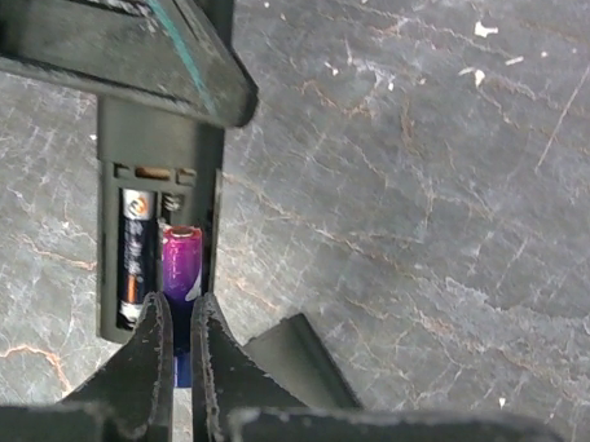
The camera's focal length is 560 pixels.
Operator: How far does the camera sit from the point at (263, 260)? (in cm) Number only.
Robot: 30.9
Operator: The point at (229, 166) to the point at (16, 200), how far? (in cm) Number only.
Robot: 14.8
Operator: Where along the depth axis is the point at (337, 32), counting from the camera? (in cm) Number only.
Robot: 32.4
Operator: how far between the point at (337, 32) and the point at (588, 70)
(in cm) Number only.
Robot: 12.3
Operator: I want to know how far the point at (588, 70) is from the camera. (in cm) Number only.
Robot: 29.8
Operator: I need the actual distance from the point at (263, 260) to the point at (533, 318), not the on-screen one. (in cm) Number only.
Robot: 13.2
